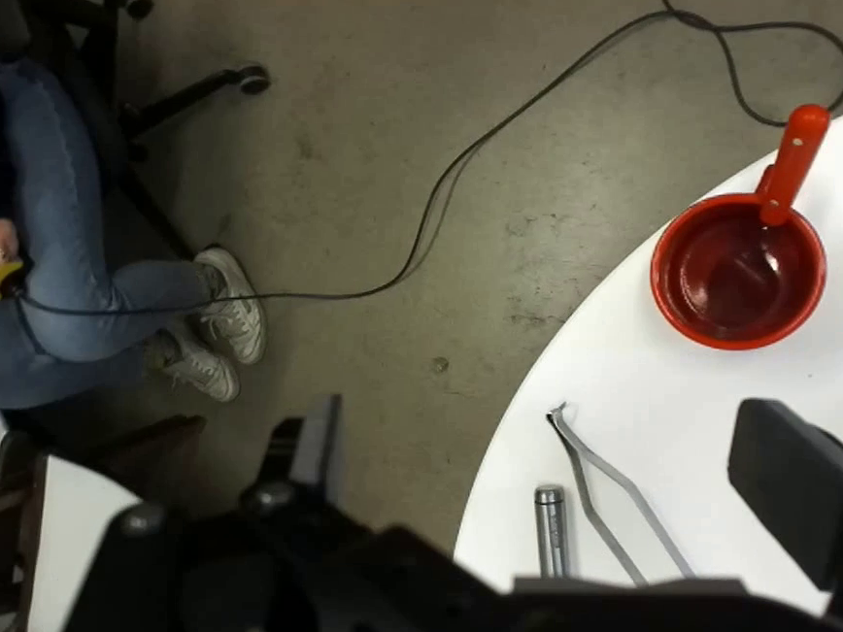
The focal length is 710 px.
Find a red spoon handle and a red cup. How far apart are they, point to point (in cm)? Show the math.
Red spoon handle: pixel (808, 119), depth ≈ 33.3 cm
Red cup: pixel (738, 263), depth ≈ 45.7 cm
Offset in the image plane ≈ 6.0 cm
Depth offset = 45.7 − 33.3 = 12.4 cm
Straight-line distance = √(offset in the image plane² + depth offset²) = √(6.0² + 12.4²) = 13.8 cm
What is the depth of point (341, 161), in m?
1.539
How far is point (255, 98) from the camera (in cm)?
164.6
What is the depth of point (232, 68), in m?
1.669
